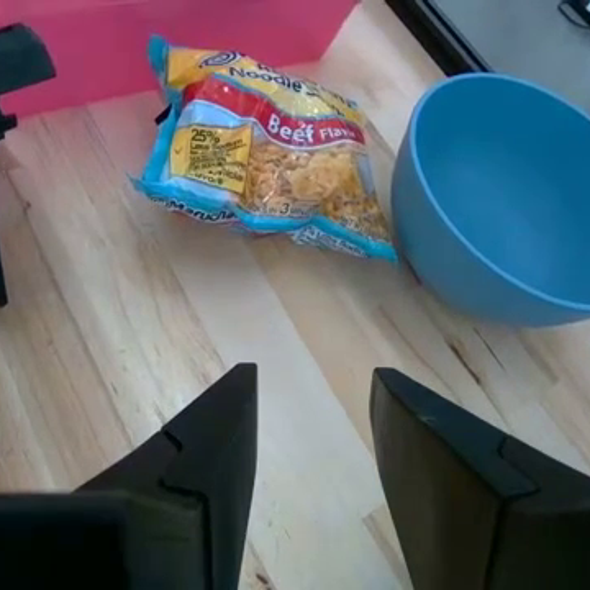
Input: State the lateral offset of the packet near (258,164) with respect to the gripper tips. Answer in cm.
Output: left 1.6 cm
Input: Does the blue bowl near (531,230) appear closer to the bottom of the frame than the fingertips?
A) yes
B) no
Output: B
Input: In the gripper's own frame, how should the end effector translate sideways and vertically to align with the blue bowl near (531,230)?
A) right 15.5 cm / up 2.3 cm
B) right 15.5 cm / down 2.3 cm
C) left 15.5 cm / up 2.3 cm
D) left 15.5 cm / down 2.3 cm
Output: B
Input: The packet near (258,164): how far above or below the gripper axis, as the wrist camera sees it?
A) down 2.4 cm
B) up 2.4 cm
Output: B
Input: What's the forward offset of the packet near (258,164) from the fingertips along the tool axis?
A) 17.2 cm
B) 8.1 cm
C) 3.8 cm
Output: A
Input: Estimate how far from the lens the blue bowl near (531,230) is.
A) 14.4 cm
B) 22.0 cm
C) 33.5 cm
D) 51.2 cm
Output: C
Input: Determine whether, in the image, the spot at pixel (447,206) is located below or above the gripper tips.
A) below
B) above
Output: B
